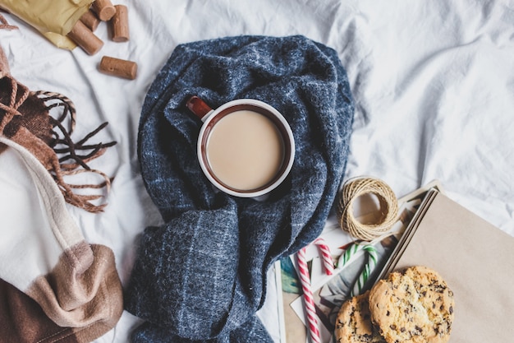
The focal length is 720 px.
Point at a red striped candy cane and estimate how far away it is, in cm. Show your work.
Location: (325, 255)
Edges: (318, 237), (331, 274)
Apparent size = √((331 − 318)² + (274 − 237)²) = 39 px
True size ≈ 3.9 cm
Depth = focal length × true size / apparent size = 720 × 3.9 / 39 = 72.0 cm
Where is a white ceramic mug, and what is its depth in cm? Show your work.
Location: (244, 146)
Edges: (190, 98), (282, 181)
Apparent size = √((282 − 190)² + (181 − 98)²) = 124 px
True size ≈ 11.4 cm
Depth = focal length × true size / apparent size = 720 × 11.4 / 124 = 66.2 cm
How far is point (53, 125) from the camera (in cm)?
71.3
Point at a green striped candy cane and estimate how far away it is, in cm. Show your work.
Location: (366, 267)
Edges: (359, 294), (361, 244)
Apparent size = √((361 − 359)² + (294 − 244)²) = 50 px
True size ≈ 4.9 cm
Depth = focal length × true size / apparent size = 720 × 4.9 / 50 = 70.6 cm
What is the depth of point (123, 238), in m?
0.722
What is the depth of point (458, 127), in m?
0.727
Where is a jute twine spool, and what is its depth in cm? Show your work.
Location: (358, 192)
Edges: (364, 177), (369, 240)
Apparent size = √((369 − 364)² + (240 − 177)²) = 63 px
True size ≈ 6.1 cm
Depth = focal length × true size / apparent size = 720 × 6.1 / 63 = 69.7 cm
